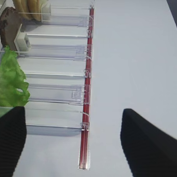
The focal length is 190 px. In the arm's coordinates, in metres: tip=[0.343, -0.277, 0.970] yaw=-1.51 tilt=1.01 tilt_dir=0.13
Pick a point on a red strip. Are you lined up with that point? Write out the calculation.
Red strip: pixel (85, 107)
Going straight down, the gripper lands at: (88, 170)
Gap right in the picture ≈ -0.001 m
Gap up in the picture ≈ 0.098 m
Picture right, in the arm's axes = (cos(yaw), sin(yaw)) = (cos(-1.51), sin(-1.51)) = (0.061, -0.998)
Picture up, in the arm's axes = (-sin(yaw), cos(yaw)) = (0.998, 0.061)
Move = gap right × picture right + gap up × picture up = -0.001 × (0.061, -0.998) + 0.098 × (0.998, 0.061) = (0.098, 0.007) m
Goal = tip + move = (0.343, -0.277) + (0.098, 0.007) = (0.441, -0.270) m
Length of the move = √(0.098² + 0.007²) = 0.098 m
Lined up (within 0.02 m)? 0.098 ≥ 0.02, so no
